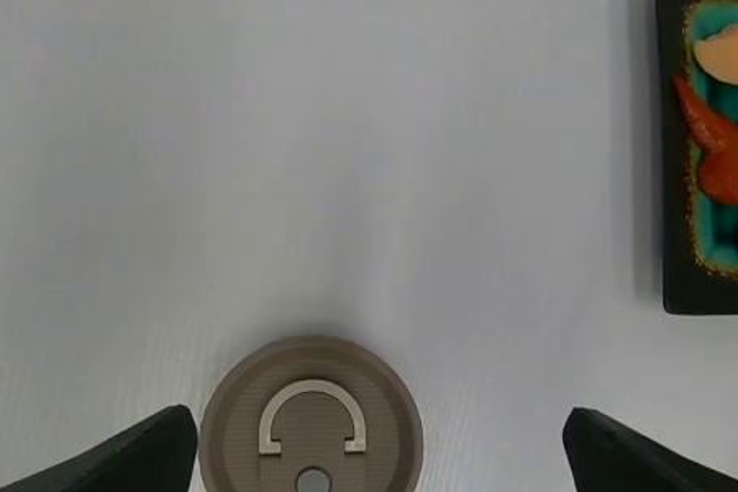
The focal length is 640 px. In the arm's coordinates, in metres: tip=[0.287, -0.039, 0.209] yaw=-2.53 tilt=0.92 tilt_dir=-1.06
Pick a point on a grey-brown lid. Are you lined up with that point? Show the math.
Grey-brown lid: pixel (312, 433)
Where the gripper would land if lowered straight down: (340, 394)
Offset right in the picture ≈ -0.014 m
Offset up in the picture ≈ -0.020 m
Picture right, in the arm's axes = (cos(yaw), sin(yaw)) = (cos(-2.53), sin(-2.53)) = (-0.819, -0.574)
Picture up, in the arm's axes = (-sin(yaw), cos(yaw)) = (0.574, -0.819)
Move = offset right × picture right + offset up × picture up = -0.014 × (-0.819, -0.574) + (-0.020) × (0.574, -0.819) = (0.000, 0.024) m
New position = tip + move = (0.287, -0.039) + (0.000, 0.024) = (0.287, -0.015) m
Distance to move = √(0.000² + 0.024²) = 0.024 m
Lined up (within 0.02 m)? 0.024 ≥ 0.02, so no
